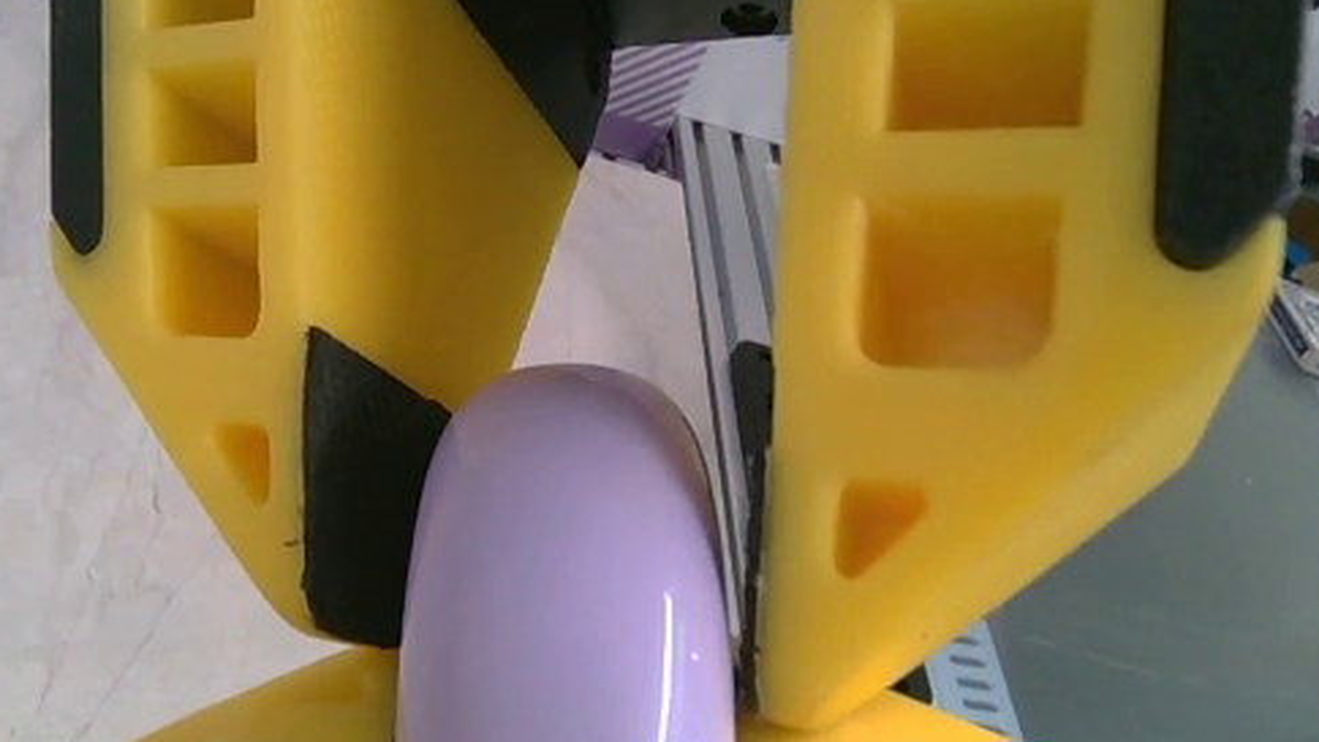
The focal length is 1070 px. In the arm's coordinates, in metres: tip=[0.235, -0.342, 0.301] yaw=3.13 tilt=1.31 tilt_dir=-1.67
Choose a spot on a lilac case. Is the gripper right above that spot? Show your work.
Lilac case: at (569, 732)
Spot straight below the gripper: (570, 703)
Error right in the picture ~ -0.011 m
Error up in the picture ~ -0.019 m
Picture right, in the arm's axes = (cos(yaw), sin(yaw)) = (cos(3.13), sin(3.13)) = (-1.000, 0.012)
Picture up, in the arm's axes = (-sin(yaw), cos(yaw)) = (-0.012, -1.000)
Move = error right * picture right + error up * picture up = -0.011 * (-1.000, 0.012) + (-0.019) * (-0.012, -1.000) = (0.011, 0.019) m
New position = tip + move = (0.235, -0.342) + (0.011, 0.019) = (0.246, -0.323) m
Distance to move = sqrt(0.011**2 + 0.019**2) = 0.022 m
Lined up (within 0.02 m)? 0.022 >= 0.02, so no
